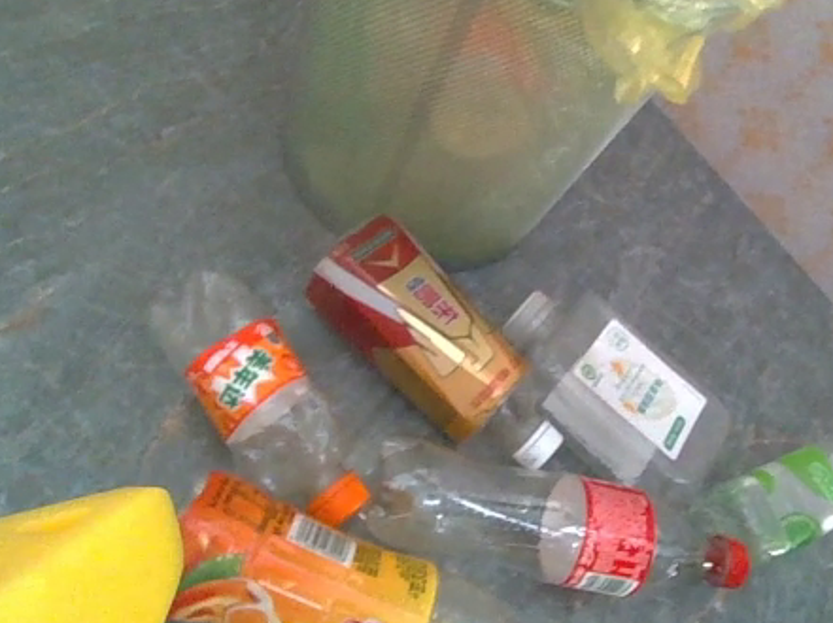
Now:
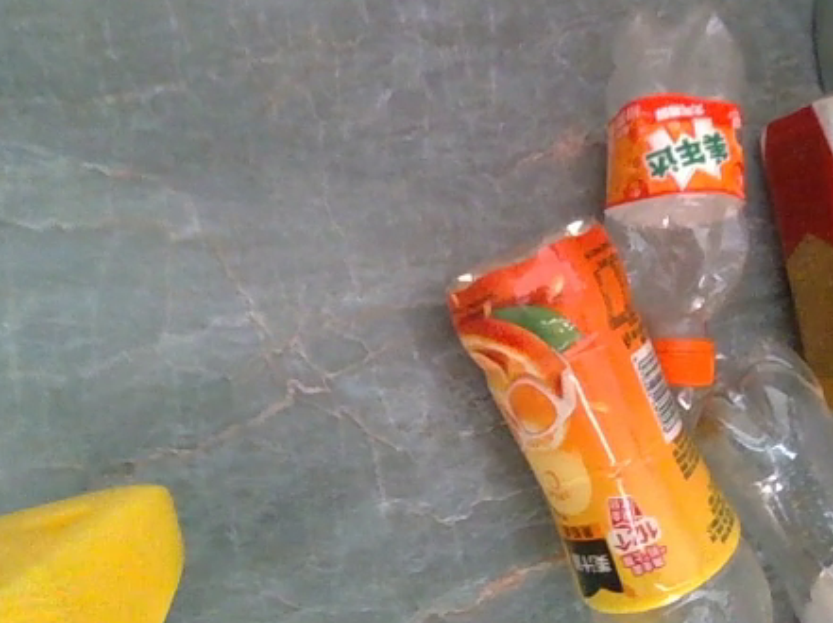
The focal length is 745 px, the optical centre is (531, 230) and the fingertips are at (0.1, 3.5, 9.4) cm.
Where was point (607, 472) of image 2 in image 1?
[322, 617]
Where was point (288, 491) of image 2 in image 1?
out of view
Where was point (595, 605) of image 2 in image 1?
out of view
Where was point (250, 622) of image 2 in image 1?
out of view
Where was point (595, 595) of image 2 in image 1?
out of view
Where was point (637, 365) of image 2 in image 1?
[295, 539]
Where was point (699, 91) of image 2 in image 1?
[224, 330]
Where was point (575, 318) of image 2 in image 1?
[231, 547]
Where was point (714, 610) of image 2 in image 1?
out of view
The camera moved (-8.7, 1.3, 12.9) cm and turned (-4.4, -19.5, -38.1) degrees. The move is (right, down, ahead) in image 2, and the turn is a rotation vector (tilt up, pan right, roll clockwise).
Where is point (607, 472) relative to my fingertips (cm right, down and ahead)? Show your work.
In image 1: (322, 617)
Lens distortion: small
Without the rotation = (322, 617) rotated by (4.4, 19.5, 38.1) degrees = (411, 413)
Disparity in x = 411 - 607 = -196 px
Pixels from centre = 411 - 531 = -120 px
Depth = (focal length * move right - pixels from centre * move ahead) / disparity = (745 * (-8.7) - (-120) * 12.9) / (-196) = (-6481.5 - (-1548)) / (-196) = -4933.5 / (-196) = 25.2 cm
Right of the camera = (x - centre x) * depth / focal length = (607 - 531) * 25.2 / 745 = 2.6 cm
Down from the camera = (y - centre y) * depth / focal length = (472 - 230) * 25.2 / 745 = 8.2 cm
From the fingertips = (right, down, depth) - fingertips = (2.6, 8.2, 25.2) - (0.1, 3.5, 9.4) = (2.5, 4.7, 15.8) cm
Between the fingers? no
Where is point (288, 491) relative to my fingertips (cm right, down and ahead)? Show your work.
In image 1: out of view, so can't triangulate
Depth by eye ≈ 25.5 cm
Right of the camera = (x - centre x) * depth / focal length = (288 - 531) * 25.5 / 745 = -8.3 cm
Down from the camera = (y - centre y) * depth / focal length = (491 - 230) * 25.5 / 745 = 8.9 cm
From the fingertips = (right, down, depth) - fingertips = (-8.3, 8.9, 25.5) - (0.1, 3.5, 9.4) = (-8.4, 5.4, 16.1) cm
Between the fingers? no
